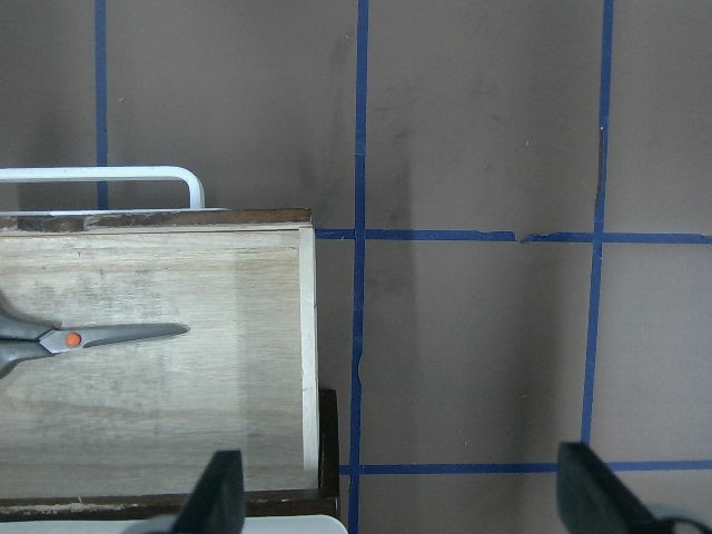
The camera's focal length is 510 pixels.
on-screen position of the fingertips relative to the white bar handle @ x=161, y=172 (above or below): below
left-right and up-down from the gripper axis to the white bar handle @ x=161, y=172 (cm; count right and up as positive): [-14.8, 10.5]
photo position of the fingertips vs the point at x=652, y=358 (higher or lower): lower
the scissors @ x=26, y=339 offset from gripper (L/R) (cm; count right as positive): -26.0
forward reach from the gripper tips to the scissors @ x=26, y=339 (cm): 22.2
